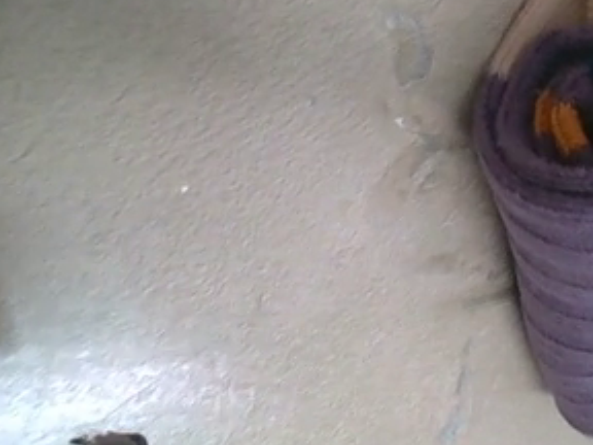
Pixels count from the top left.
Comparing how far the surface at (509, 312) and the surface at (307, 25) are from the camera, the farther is the surface at (509, 312).
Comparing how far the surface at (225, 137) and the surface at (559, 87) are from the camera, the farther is the surface at (559, 87).
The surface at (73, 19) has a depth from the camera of 0.107 meters.
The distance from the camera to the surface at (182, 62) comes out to 0.117 meters.
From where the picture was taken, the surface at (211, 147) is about 0.124 meters away.
